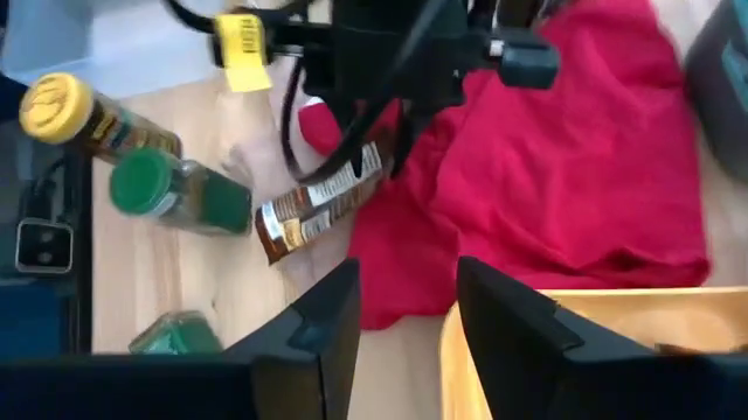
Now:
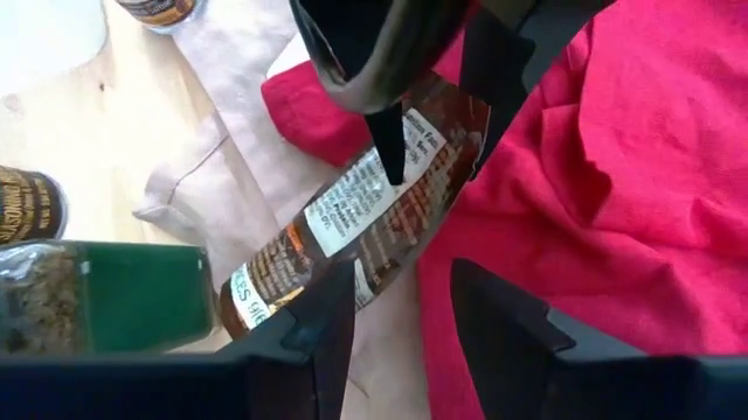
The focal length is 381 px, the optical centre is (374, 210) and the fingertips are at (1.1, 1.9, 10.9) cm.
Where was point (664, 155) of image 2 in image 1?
[483, 184]
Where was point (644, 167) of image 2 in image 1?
[471, 188]
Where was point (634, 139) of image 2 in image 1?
[470, 174]
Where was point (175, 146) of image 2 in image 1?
[249, 134]
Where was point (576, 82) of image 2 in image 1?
[450, 142]
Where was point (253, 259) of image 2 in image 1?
[275, 199]
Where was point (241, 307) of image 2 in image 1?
[266, 220]
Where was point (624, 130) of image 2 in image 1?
[466, 169]
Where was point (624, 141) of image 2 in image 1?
[465, 174]
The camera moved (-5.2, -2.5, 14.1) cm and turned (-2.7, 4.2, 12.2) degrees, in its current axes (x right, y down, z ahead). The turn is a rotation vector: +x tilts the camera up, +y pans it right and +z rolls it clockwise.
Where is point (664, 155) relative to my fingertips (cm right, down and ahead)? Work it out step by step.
Match in image 1: (483, 184)
Lens distortion: small
Without the rotation = (483, 184) rotated by (2.7, -4.2, -12.2) degrees = (444, 147)
Disparity in x = 444 - 664 = -220 px
Pixels from centre = 444 - 374 = 70 px
Depth = (focal length * move right - pixels from centre * move ahead) / disparity = (381 * (-5.2) - 70 * 14.1) / (-220) = (-1981.2 - 987) / (-220) = -2968.2 / (-220) = 13.5 cm
Right of the camera = (x - centre x) * depth / focal length = (664 - 374) * 13.5 / 381 = 10.3 cm
Down from the camera = (y - centre y) * depth / focal length = (155 - 210) * 13.5 / 381 = -1.9 cm
Offset = (right, down, depth) - fingertips = (10.3, -1.9, 13.5) - (1.1, 1.9, 10.9) = (9.2, -3.8, 2.6) cm
Between the fingers? no
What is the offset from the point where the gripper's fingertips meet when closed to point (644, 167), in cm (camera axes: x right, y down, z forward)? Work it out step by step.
Match in image 1: (471, 188)
Lens distortion: small
Without the rotation = (471, 188) rotated by (2.7, -4.2, -12.2) degrees = (434, 154)
Disparity in x = 434 - 644 = -210 px
Pixels from centre = 434 - 374 = 60 px
Depth = (focal length * move right - pixels from centre * move ahead) / disparity = (381 * (-5.2) - 60 * 14.1) / (-210) = (-1981.2 - 846) / (-210) = -2827.2 / (-210) = 13.5 cm
Right of the camera = (x - centre x) * depth / focal length = (644 - 374) * 13.5 / 381 = 9.6 cm
Down from the camera = (y - centre y) * depth / focal length = (167 - 210) * 13.5 / 381 = -1.5 cm
Offset = (right, down, depth) - fingertips = (9.6, -1.5, 13.5) - (1.1, 1.9, 10.9) = (8.5, -3.4, 2.6) cm
Between the fingers? no
